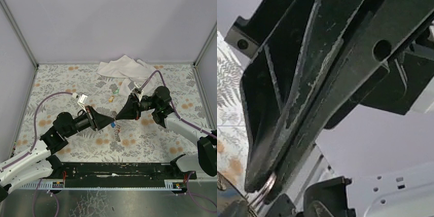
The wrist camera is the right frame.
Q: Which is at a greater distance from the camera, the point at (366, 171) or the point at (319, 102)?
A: the point at (366, 171)
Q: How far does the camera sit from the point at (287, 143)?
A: 16.1 cm
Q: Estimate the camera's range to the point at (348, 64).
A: 17.4 cm
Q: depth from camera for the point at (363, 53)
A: 17.6 cm
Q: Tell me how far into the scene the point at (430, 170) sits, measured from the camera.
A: 46.9 cm
